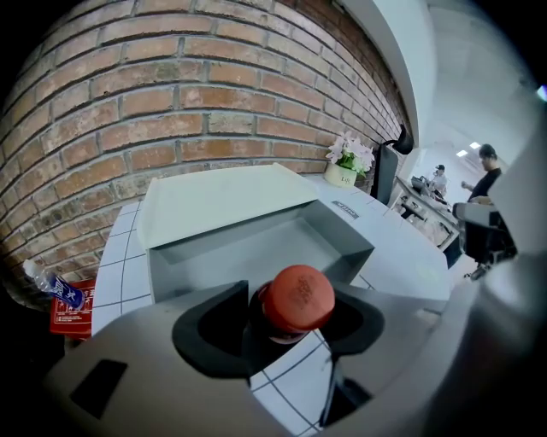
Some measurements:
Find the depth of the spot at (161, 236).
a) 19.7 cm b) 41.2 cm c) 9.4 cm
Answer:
c
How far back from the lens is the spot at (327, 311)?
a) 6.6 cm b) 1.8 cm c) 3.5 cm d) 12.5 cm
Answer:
a
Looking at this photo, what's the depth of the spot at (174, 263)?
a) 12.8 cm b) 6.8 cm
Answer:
a
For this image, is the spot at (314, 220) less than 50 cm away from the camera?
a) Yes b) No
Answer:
a
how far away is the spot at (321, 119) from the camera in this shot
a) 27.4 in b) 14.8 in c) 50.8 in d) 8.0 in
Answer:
b
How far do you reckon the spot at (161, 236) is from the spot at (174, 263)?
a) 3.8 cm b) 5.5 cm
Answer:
b
